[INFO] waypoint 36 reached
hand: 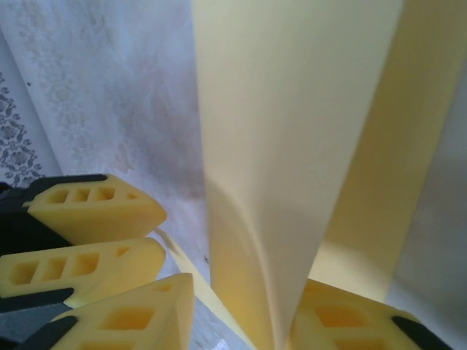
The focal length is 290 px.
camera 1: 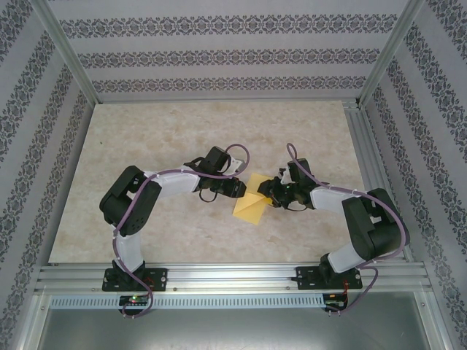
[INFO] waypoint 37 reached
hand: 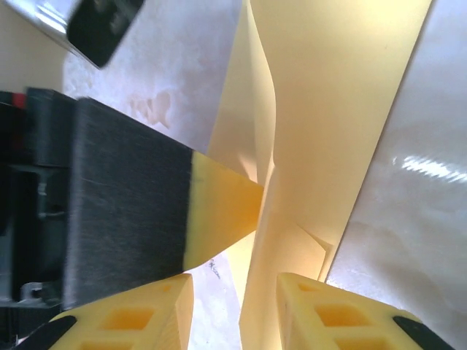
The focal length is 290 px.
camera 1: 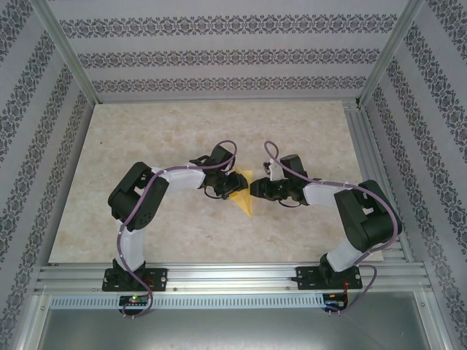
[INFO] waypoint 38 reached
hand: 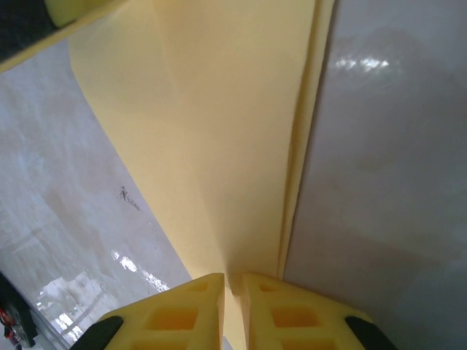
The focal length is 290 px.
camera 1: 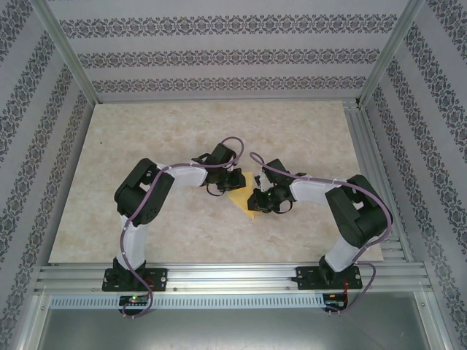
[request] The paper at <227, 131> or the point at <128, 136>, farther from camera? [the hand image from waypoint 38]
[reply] the point at <128, 136>
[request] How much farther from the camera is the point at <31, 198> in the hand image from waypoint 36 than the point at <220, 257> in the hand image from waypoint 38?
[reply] 4.1cm
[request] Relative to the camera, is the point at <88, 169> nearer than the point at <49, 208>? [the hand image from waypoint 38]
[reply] yes
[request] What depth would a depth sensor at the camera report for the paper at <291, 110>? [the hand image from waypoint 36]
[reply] approximately 9.3cm
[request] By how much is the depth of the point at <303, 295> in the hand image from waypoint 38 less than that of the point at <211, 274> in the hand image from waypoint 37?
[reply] 9.9cm
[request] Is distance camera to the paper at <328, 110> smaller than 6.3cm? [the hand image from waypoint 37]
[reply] no
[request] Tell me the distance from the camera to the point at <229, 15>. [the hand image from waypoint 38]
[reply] approximately 6.4cm
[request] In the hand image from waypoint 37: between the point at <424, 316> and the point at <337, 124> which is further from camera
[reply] the point at <337, 124>
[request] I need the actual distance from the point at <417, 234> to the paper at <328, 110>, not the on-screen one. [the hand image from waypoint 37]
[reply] approximately 5.6cm
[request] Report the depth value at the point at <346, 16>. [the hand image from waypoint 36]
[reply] approximately 7.1cm
